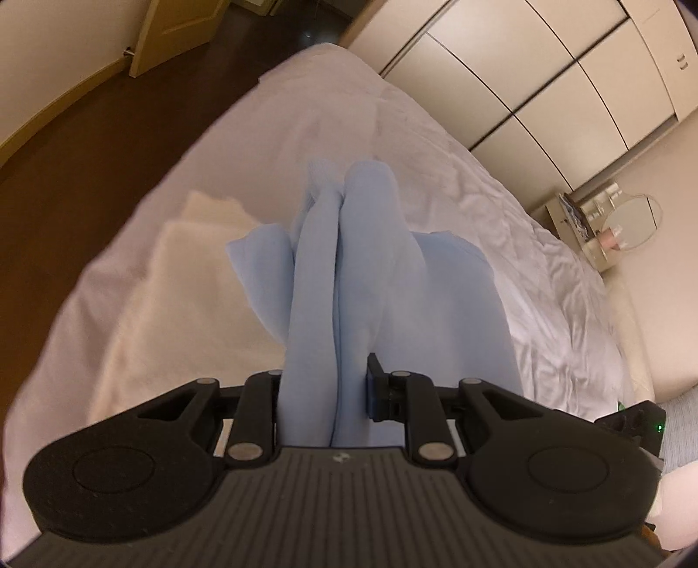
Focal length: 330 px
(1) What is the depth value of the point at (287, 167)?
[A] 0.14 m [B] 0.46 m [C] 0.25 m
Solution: B
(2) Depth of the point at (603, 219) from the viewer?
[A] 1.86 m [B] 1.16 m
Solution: A
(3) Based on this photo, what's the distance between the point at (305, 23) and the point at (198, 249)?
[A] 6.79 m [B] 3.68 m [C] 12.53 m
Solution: B
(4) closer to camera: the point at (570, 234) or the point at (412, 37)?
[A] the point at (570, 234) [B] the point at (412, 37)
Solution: B
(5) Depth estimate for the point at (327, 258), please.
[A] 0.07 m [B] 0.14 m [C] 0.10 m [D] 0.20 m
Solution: B
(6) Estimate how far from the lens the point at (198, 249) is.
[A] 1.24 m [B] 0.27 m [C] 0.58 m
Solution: B
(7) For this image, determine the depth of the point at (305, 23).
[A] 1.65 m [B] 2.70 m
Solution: B
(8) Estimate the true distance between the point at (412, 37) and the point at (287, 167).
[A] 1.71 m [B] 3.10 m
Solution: A
